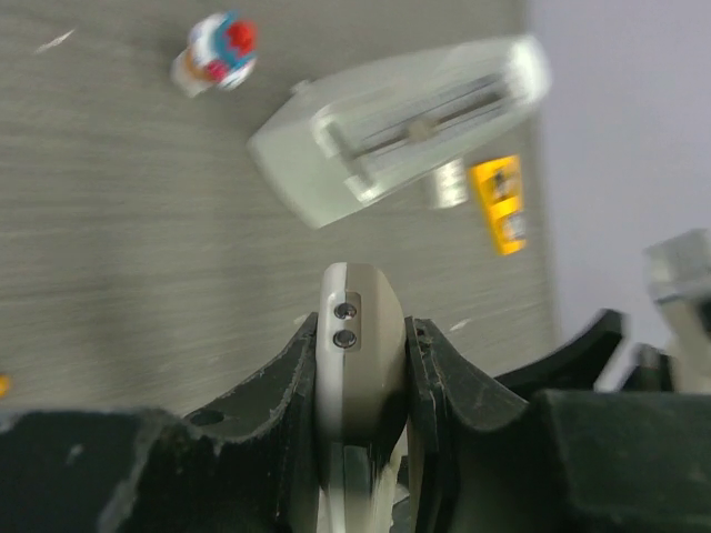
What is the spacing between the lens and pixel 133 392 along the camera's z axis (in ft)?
0.979

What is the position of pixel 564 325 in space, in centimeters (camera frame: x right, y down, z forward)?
(34.9, 9.9, 77.9)

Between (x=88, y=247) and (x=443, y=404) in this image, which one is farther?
(x=88, y=247)

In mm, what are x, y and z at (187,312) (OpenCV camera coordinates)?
(-112, 31, 326)

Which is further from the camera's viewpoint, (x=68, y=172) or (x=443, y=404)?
(x=68, y=172)

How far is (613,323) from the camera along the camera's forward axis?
0.223 meters

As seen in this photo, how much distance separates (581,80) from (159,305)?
72.8cm

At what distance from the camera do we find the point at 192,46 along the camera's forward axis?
301 mm

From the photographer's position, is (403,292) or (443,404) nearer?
(443,404)

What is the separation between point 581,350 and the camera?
0.232 metres

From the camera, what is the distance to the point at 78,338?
0.919 ft

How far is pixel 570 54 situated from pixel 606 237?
0.302m

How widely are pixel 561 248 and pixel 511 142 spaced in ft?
0.683

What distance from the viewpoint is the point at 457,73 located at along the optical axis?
28.8 cm

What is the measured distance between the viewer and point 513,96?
276 millimetres

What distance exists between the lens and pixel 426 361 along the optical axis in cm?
10.6

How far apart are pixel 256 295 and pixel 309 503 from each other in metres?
0.288
